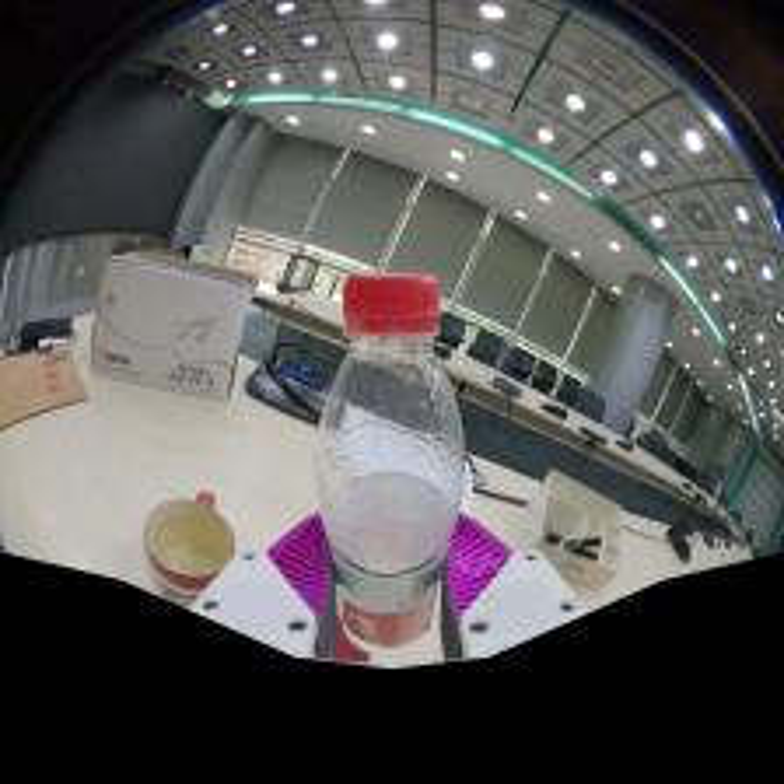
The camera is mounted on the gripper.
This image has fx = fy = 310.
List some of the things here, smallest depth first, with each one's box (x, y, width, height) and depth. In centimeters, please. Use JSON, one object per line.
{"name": "red mug", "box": [144, 494, 90, 112], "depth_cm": 20.7}
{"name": "white cardboard box", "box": [91, 252, 165, 147], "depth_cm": 40.2}
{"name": "white open box", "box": [528, 472, 95, 116], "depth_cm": 47.8}
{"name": "black conference phone", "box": [245, 346, 84, 78], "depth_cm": 61.6}
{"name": "black office chair", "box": [570, 388, 36, 36], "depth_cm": 307.9}
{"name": "black office chair", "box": [469, 329, 35, 39], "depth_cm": 459.0}
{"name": "black office chair", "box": [438, 312, 28, 38], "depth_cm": 468.9}
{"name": "black office chair", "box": [504, 346, 32, 36], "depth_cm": 500.0}
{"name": "black office chair", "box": [532, 360, 24, 36], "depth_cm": 522.8}
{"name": "black office chair", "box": [556, 378, 25, 28], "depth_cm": 528.4}

